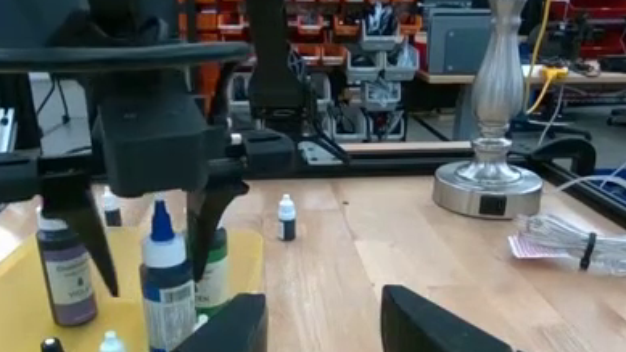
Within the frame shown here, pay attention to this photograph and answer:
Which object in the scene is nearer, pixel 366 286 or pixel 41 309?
pixel 41 309

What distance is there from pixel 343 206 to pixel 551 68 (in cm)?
205.0

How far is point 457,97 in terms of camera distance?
2483mm

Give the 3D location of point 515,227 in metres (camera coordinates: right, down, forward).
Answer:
(0.222, 0.058, 0.586)

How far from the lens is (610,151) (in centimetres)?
338.2

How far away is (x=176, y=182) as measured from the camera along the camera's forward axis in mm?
236

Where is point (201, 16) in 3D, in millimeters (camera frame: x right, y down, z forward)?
(-534, -756, 2505)

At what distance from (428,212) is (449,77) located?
5.617 feet

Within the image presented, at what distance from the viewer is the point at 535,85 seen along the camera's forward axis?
91.60 inches

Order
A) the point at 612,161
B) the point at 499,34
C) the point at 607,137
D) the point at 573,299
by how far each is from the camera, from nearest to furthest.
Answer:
1. the point at 573,299
2. the point at 499,34
3. the point at 612,161
4. the point at 607,137

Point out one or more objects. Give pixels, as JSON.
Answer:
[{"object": "tray floor", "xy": [110, 304]}]

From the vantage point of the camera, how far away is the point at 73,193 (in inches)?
10.81

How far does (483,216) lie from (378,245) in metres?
0.147

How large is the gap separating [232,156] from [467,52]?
7.005 ft

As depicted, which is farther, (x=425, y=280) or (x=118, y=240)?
(x=425, y=280)

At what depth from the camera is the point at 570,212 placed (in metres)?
0.615

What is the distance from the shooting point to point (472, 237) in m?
0.561

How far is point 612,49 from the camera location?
3.135m
